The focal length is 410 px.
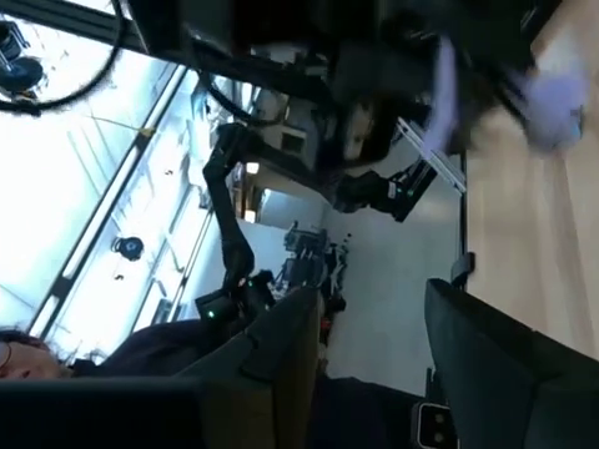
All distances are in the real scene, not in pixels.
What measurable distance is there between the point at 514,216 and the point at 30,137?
3351 mm

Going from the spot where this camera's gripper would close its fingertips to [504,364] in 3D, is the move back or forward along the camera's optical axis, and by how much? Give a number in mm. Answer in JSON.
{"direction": "back", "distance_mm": 45}

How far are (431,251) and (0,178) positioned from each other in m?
2.948

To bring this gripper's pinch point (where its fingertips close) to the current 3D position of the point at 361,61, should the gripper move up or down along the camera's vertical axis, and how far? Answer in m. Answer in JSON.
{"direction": "up", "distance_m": 0.094}

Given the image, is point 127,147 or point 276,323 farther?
point 127,147

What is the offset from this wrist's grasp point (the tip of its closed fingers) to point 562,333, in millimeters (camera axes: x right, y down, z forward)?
(187, 67, 191)

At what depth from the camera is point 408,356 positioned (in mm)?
2717

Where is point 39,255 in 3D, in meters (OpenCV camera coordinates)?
(-1.948, 0.230, 3.167)

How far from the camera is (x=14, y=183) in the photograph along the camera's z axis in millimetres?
2896

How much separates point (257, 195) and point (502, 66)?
4.524m

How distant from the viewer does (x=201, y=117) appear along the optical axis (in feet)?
14.671

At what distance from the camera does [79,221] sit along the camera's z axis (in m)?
3.468

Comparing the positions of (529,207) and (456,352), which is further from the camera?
(529,207)

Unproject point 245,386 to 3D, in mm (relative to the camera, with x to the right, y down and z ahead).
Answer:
(-7, 22, 54)

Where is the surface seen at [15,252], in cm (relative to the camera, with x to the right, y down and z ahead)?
(-199.2, 19.8, 297.9)

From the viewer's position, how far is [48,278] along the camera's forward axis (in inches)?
129.14

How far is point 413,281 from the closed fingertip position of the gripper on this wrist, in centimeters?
300.5

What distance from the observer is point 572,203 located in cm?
32.4

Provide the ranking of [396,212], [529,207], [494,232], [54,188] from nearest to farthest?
[529,207]
[494,232]
[396,212]
[54,188]

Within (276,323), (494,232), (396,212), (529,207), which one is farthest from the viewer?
(396,212)

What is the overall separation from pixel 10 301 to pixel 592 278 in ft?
11.711

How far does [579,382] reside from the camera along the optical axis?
0.052 meters

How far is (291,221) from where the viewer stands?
458.3cm

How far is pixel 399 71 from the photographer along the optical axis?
6.86 inches

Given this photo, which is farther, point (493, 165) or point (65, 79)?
point (65, 79)

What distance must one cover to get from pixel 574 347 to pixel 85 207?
12.476 ft

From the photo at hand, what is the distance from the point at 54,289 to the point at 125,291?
80.3cm
